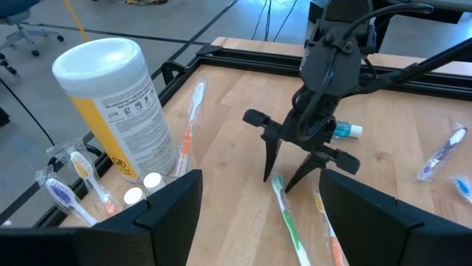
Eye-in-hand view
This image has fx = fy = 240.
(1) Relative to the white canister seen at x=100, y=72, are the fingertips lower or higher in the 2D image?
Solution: lower
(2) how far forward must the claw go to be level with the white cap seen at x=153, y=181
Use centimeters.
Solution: 16.5 centimeters
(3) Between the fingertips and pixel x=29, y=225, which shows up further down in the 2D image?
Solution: pixel x=29, y=225
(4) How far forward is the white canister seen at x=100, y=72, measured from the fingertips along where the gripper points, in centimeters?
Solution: 18.1 centimeters
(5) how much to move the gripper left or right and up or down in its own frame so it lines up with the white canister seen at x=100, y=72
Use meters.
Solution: left by 0.167 meters, up by 0.030 meters
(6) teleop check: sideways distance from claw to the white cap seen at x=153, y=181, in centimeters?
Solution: left by 11.7 centimeters
